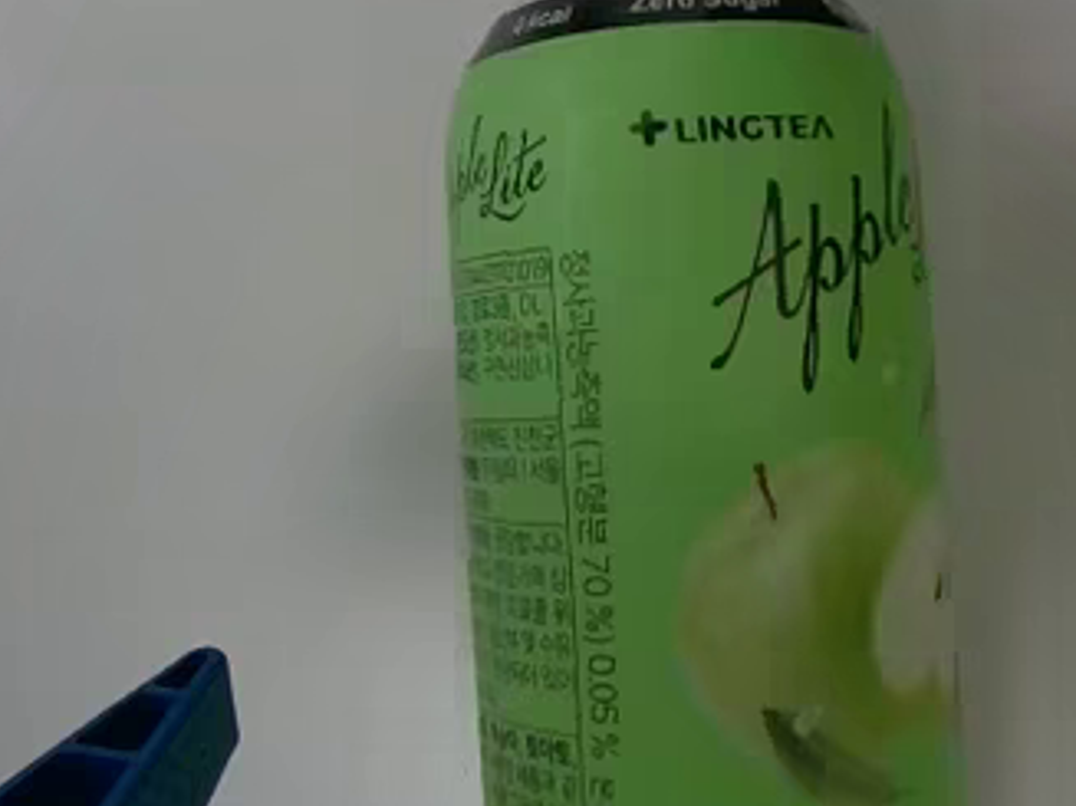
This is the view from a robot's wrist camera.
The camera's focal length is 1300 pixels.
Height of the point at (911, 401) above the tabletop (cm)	5.1
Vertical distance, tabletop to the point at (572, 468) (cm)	6.2
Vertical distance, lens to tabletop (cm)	20.9
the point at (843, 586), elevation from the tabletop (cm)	6.0
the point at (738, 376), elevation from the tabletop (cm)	6.4
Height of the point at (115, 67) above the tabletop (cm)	0.0
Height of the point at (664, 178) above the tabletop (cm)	6.4
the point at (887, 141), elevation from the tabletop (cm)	5.1
